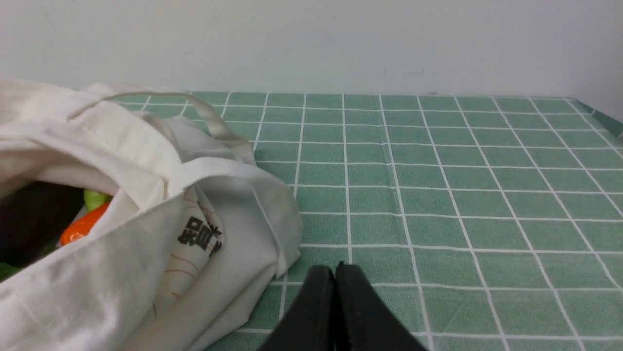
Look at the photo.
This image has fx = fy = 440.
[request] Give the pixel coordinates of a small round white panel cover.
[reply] not visible
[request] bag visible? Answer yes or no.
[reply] yes
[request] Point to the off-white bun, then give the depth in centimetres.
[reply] not in frame
